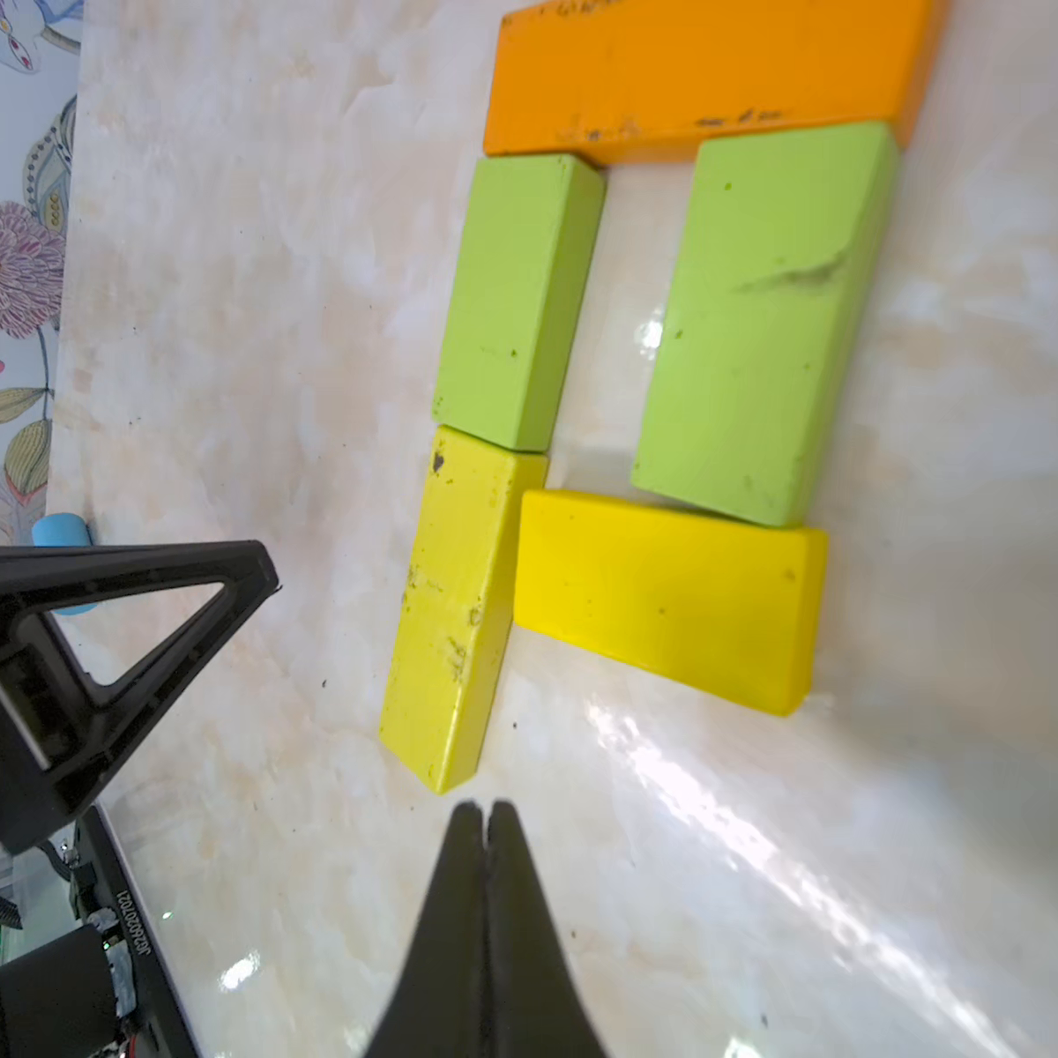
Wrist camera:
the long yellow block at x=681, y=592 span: 6.2 centimetres
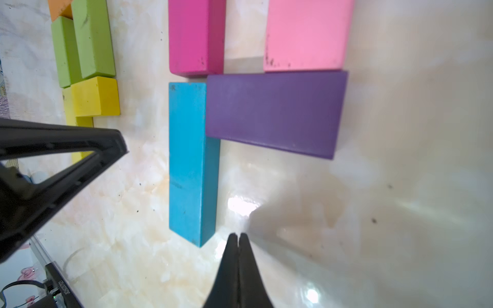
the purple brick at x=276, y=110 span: 5.8 centimetres
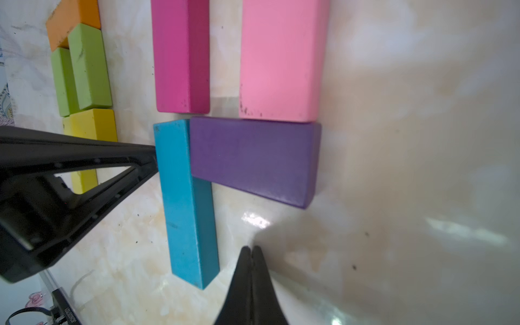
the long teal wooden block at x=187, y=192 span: 8.8 centimetres
